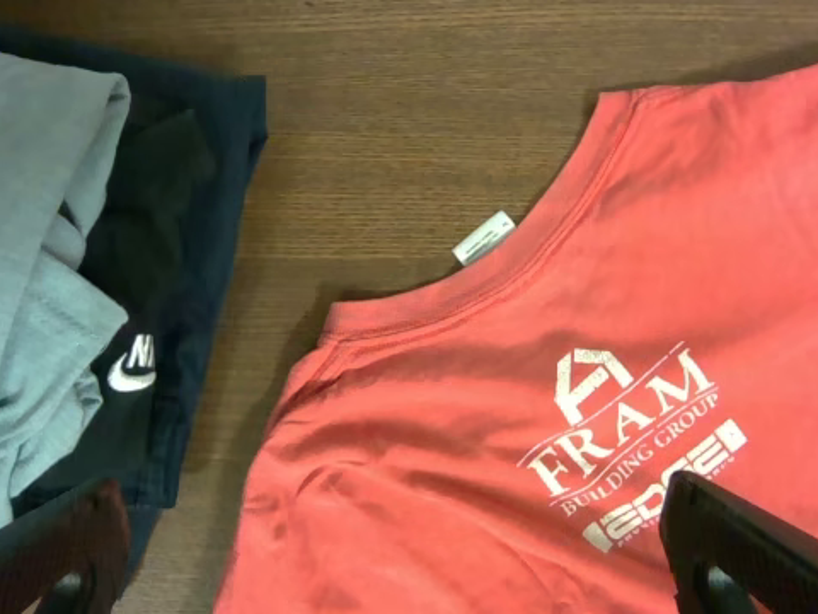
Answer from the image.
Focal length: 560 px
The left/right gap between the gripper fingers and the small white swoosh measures 11.5 centimeters left.
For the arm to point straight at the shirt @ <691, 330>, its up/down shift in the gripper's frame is 6.1 centimeters down.
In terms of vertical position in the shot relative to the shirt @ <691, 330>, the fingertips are further down.
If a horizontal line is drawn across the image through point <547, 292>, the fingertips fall below it.
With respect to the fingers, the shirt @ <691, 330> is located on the right.
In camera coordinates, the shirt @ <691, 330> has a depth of 28.0 centimeters.
